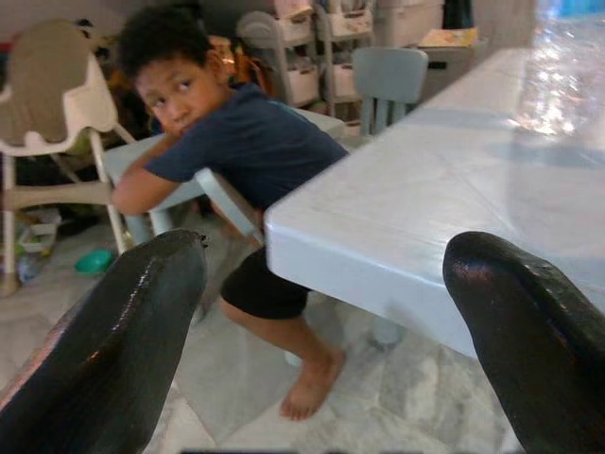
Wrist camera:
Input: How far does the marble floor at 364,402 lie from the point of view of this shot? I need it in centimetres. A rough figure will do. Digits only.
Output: 92
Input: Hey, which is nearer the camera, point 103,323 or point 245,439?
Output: point 103,323
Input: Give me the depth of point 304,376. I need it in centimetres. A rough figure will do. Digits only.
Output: 94
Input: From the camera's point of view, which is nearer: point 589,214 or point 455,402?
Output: point 589,214
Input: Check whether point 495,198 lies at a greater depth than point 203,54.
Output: No.
